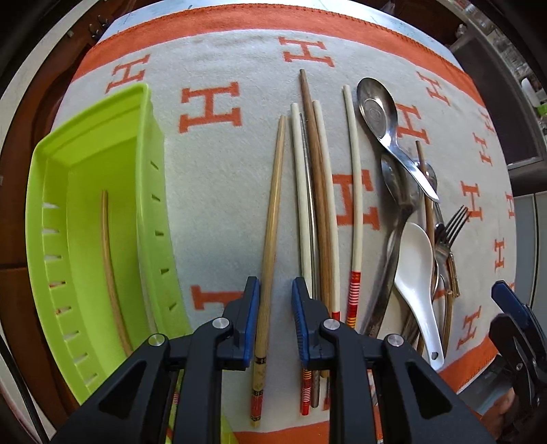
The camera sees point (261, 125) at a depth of 5.1 inches.
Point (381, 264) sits 5.2 inches from the camera.
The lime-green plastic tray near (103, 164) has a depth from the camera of 4.5 inches.
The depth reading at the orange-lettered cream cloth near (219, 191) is 4.9 inches.
